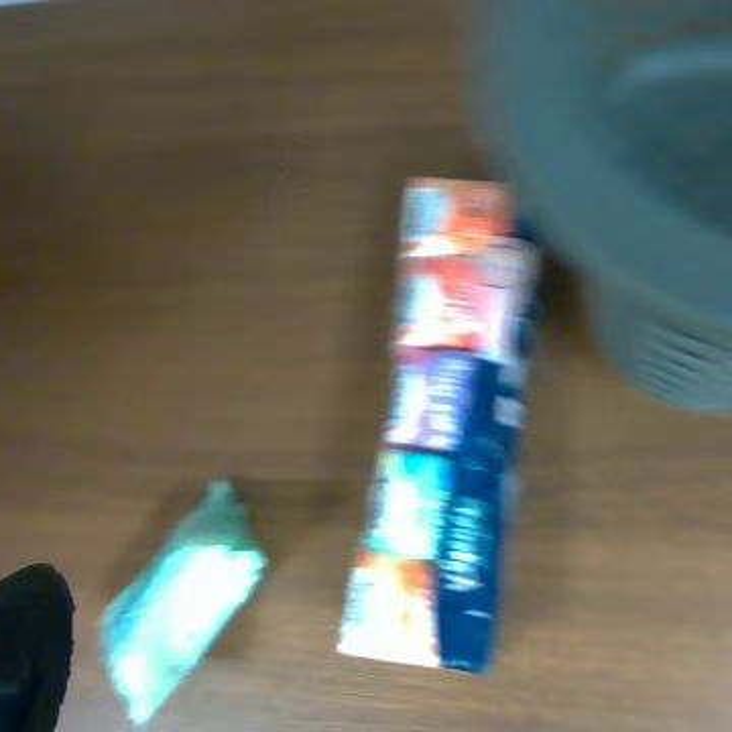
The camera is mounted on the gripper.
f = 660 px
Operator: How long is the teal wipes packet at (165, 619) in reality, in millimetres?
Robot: The actual length of the teal wipes packet at (165, 619) is close to 110 millimetres.
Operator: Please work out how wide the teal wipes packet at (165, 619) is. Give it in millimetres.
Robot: Width-wise, the teal wipes packet at (165, 619) comes in at 55 millimetres.
